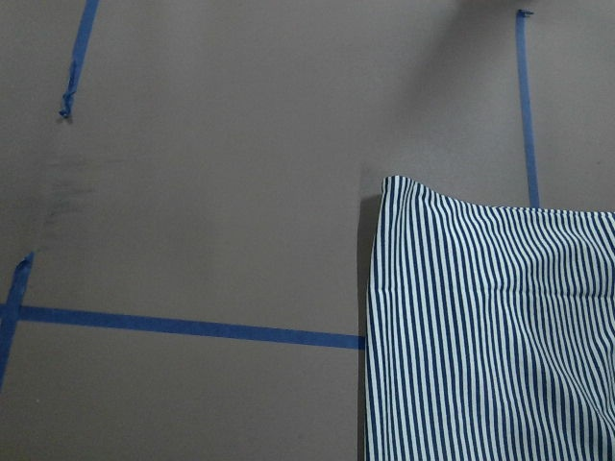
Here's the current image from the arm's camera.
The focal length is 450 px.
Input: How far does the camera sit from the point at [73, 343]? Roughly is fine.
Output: Approx. 0.30 metres
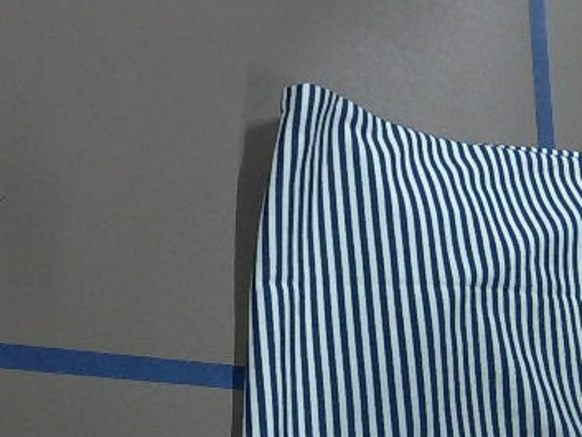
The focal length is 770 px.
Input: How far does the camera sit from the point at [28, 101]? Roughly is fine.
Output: Approx. 0.33 metres
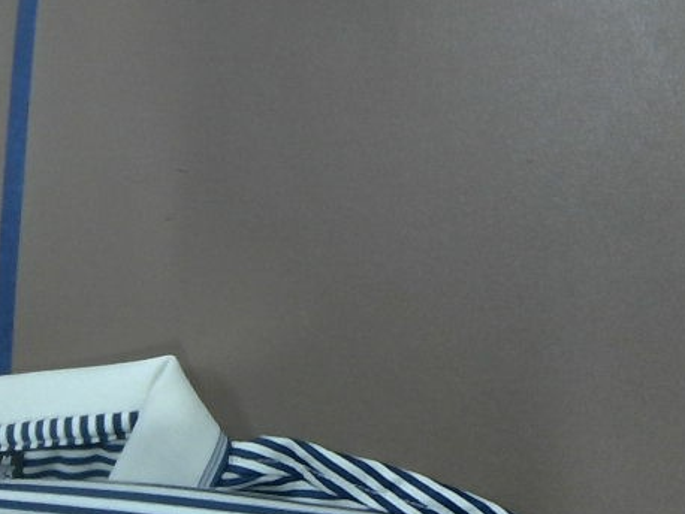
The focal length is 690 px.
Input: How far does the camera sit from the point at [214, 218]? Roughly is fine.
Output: Approx. 0.29 metres
